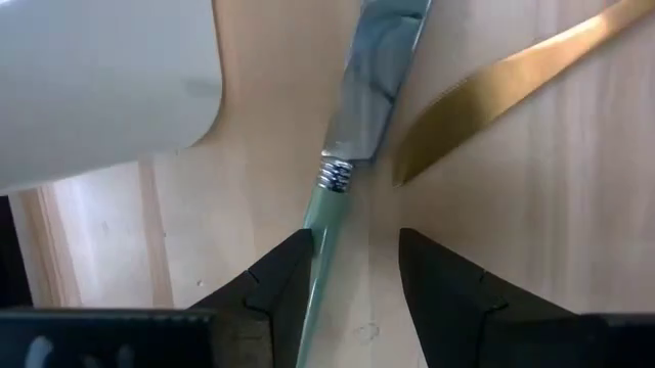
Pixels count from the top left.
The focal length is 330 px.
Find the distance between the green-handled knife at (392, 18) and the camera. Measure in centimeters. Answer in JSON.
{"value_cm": 8.9}
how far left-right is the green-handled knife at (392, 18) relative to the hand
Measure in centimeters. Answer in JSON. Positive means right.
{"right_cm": 0.7}
